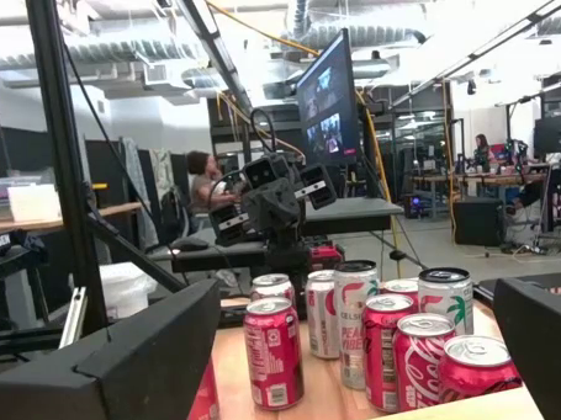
required vertical gripper shift to the red can at (479, 373), wrist frame:
16 centimetres down
the red can at (479, 373) offset from fingertips along pointing direction:
15 centimetres
required lateral move for the red can at (479, 373):
Right
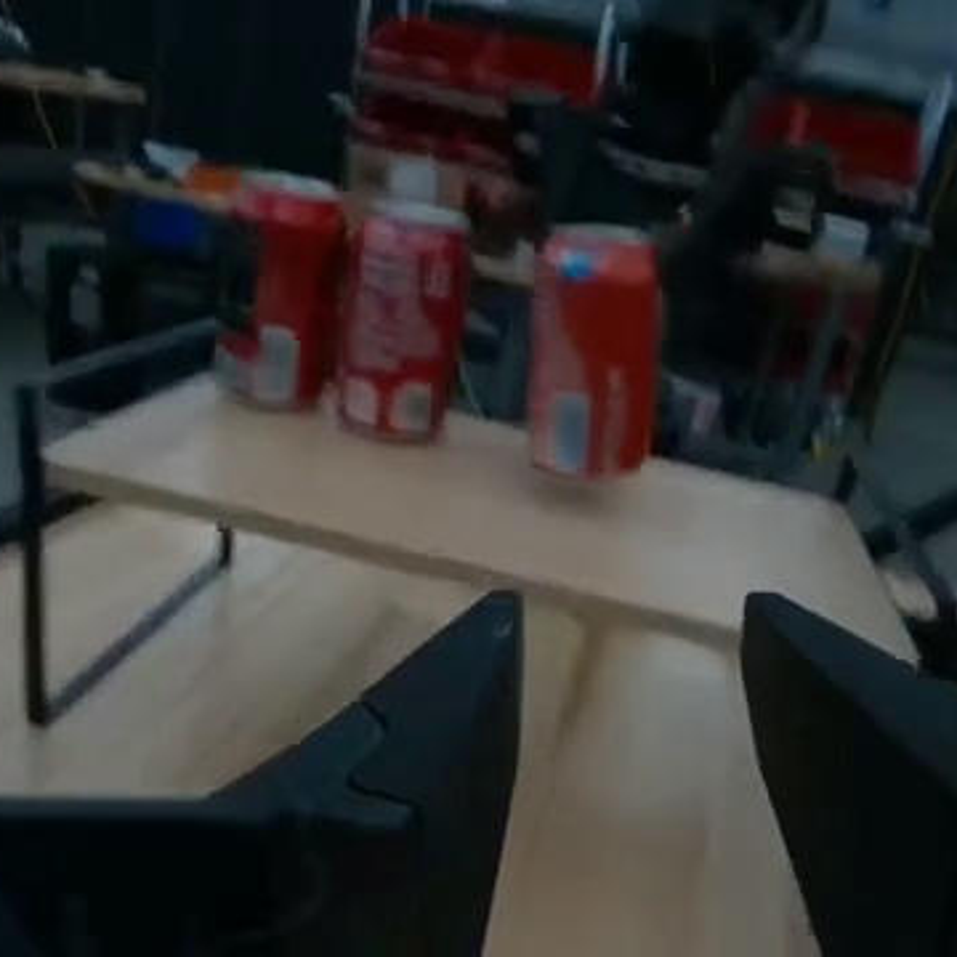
the red can at (594, 291) offset from fingertips along pointing direction:
31 centimetres
